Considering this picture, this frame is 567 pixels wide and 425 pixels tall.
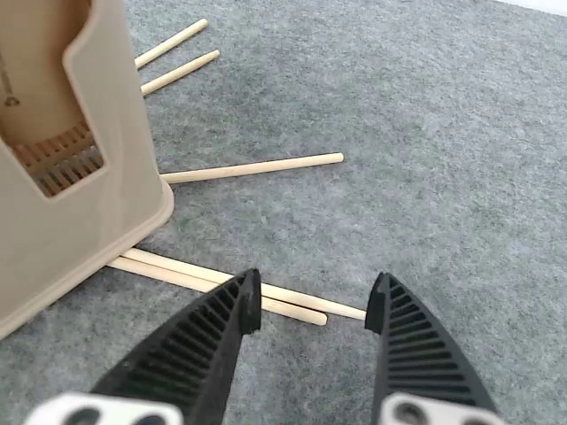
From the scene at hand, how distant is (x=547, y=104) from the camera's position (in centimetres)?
27.9

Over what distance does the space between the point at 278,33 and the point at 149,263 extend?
0.662ft

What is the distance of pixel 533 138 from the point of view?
0.259 metres

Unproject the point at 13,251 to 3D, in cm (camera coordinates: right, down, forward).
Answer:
(-9.5, 1.5, 14.4)

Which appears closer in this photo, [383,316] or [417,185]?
[383,316]

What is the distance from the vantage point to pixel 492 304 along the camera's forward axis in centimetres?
19.5

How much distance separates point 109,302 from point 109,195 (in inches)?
2.01

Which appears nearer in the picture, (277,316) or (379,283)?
(379,283)

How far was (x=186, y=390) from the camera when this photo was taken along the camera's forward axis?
82mm

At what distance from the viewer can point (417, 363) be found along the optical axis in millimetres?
94

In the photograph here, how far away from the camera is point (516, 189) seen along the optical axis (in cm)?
23.5

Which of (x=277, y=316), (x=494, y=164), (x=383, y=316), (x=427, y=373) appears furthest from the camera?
(x=494, y=164)

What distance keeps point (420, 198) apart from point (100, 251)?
167mm

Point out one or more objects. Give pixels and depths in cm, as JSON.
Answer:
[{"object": "chopsticks", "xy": [193, 282], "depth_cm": 18.7}]

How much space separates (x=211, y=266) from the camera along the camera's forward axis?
194 mm

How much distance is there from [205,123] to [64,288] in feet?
0.400

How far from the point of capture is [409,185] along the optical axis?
0.231 m

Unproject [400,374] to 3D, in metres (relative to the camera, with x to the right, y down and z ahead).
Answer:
(0.027, 0.037, 0.092)
